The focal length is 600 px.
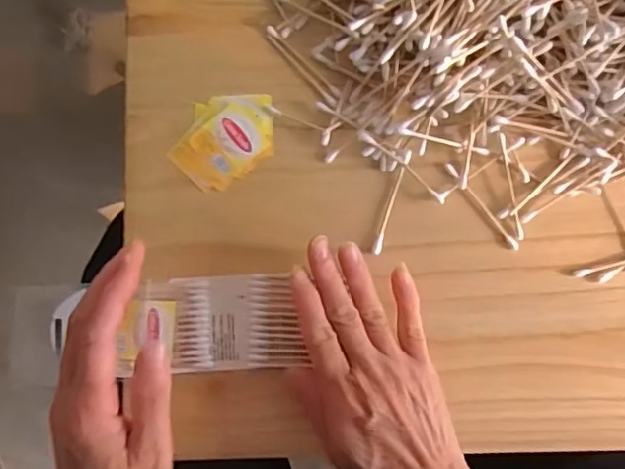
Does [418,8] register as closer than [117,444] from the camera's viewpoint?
No

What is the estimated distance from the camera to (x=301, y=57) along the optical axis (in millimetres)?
410

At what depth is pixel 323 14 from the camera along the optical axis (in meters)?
0.410

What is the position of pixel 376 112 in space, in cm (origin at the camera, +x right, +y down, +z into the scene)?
(4.2, -8.1, 39.6)

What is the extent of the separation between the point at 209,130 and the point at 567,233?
0.820ft

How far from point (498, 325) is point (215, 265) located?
19.1cm

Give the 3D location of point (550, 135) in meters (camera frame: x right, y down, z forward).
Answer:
(0.158, -0.066, 0.402)

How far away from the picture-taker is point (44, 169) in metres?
0.992

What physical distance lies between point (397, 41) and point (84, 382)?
27.0 cm

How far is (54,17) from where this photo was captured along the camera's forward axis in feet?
3.151

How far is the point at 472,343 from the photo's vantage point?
15.57 inches

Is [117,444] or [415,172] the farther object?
[415,172]

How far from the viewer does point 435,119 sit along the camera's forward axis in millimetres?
390

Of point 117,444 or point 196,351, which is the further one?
point 196,351

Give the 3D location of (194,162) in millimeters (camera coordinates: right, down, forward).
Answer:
(-81, -49, 407)

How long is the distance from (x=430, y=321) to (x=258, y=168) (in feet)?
0.507

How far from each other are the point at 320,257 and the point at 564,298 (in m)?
0.164

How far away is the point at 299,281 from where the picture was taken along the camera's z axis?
14.39 inches

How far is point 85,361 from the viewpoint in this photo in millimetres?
298

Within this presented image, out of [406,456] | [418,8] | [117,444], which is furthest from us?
[418,8]

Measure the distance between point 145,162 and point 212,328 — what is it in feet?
0.400

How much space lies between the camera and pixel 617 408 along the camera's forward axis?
0.384 meters

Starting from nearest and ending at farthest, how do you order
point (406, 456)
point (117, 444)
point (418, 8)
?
point (117, 444) < point (406, 456) < point (418, 8)
